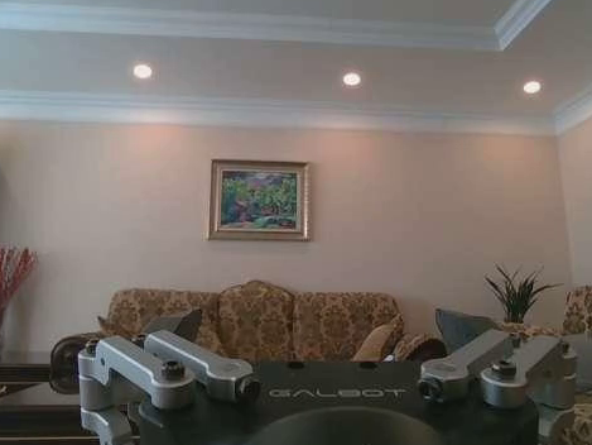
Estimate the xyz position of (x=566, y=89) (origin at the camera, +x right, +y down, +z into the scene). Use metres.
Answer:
(2.159, -1.066, 3.882)

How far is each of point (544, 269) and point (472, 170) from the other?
1.013m

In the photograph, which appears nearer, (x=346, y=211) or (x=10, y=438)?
(x=10, y=438)

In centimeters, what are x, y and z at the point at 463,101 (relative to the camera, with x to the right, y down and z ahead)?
(141.9, -102.1, 412.9)

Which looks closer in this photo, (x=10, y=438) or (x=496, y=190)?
(x=10, y=438)

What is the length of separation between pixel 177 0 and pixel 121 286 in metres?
2.110

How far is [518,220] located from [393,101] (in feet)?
4.776

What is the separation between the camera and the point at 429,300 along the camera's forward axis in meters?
3.944

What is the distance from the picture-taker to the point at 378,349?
308.8cm

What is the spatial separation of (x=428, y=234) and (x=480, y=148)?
91.6cm

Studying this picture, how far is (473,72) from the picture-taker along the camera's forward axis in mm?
3615

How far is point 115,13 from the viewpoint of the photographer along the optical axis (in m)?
3.070

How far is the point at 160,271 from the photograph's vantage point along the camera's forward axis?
3837 mm

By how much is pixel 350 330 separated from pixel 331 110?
1838 millimetres

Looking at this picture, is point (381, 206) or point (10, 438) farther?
point (381, 206)

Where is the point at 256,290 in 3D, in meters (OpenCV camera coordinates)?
(-0.287, 0.494, 3.662)

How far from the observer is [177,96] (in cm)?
403.8

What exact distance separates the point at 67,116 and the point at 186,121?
96.1 centimetres

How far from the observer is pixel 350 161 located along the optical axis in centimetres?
413.2

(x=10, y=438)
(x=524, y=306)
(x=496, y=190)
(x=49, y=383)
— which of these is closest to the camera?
(x=10, y=438)

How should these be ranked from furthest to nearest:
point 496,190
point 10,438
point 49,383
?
1. point 496,190
2. point 49,383
3. point 10,438

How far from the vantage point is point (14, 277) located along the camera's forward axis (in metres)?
3.638

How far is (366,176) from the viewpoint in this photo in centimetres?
411.7
